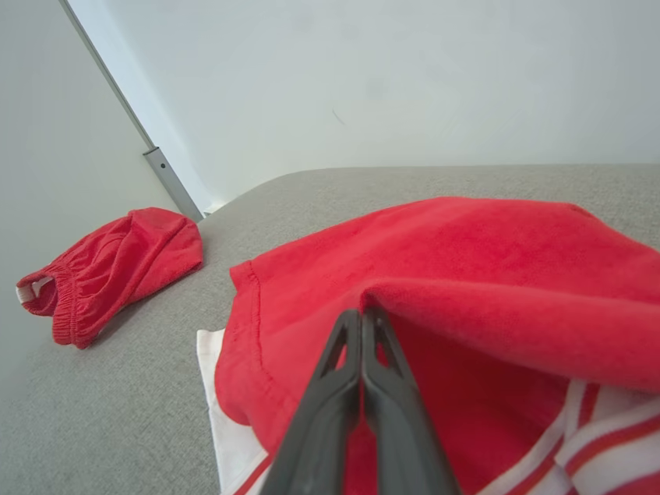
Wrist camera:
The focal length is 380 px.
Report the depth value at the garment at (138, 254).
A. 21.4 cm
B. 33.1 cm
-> B. 33.1 cm
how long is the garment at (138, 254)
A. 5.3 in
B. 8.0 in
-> A. 5.3 in
